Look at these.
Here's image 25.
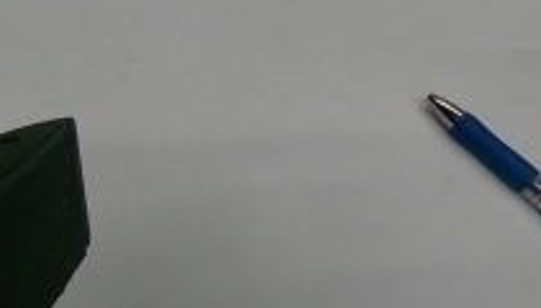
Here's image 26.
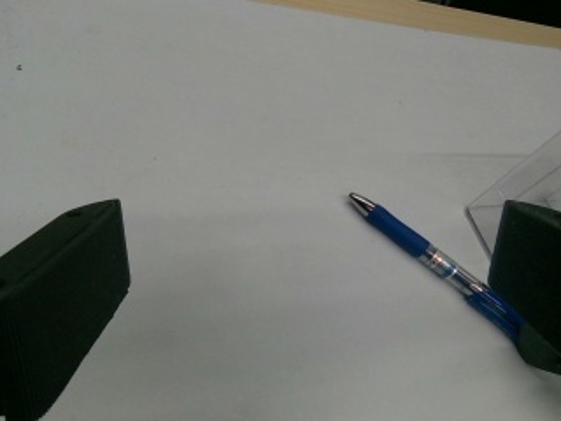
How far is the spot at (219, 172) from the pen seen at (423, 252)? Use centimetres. 12.9
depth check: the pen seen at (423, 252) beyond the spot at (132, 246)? yes
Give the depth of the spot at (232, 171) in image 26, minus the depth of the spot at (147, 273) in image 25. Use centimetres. 4.4
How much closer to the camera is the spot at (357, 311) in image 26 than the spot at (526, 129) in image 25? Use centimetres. 4.6
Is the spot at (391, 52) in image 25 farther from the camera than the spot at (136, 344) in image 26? yes
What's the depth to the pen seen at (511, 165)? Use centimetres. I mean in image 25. 22.1
